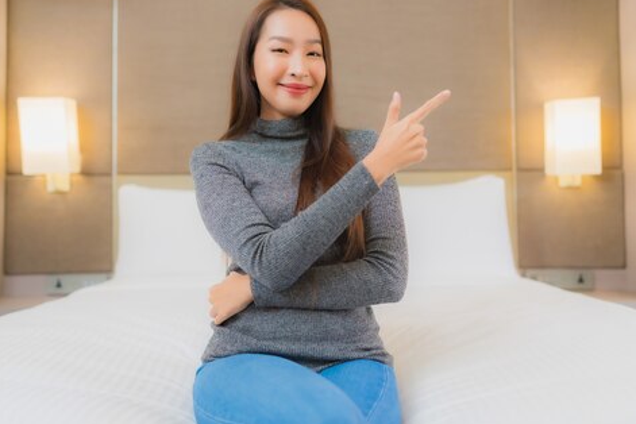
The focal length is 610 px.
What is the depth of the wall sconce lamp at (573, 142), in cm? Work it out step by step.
Endpoints: (571, 98), (574, 187)
True size ≈ 38.8 cm
Size in the image = √((574 - 571)² + (187 - 98)²) = 89 px
Distance from the camera = focal length · true size / size in the image = 610 · 38.8 / 89 = 265.9 cm
